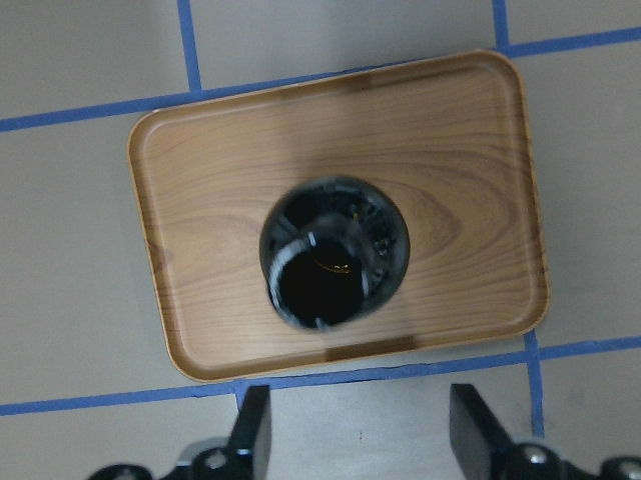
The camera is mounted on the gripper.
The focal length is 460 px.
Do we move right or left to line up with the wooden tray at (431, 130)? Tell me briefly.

Pretty sure it's right.

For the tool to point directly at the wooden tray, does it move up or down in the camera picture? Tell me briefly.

Up, as the camera sees it.

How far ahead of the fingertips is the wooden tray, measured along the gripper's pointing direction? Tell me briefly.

The wooden tray is 21.7cm ahead.

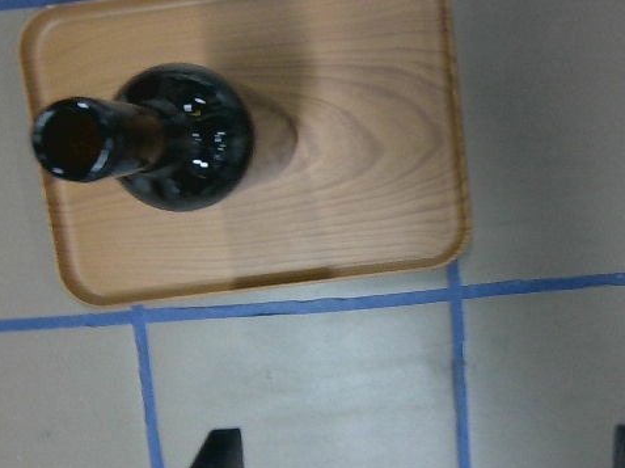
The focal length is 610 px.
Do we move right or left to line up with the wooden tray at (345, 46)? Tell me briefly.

Pretty sure it's left.

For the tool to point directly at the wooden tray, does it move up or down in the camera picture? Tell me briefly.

Up, as the camera sees it.

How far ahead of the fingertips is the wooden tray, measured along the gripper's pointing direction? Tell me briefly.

The wooden tray is 29.6cm ahead.

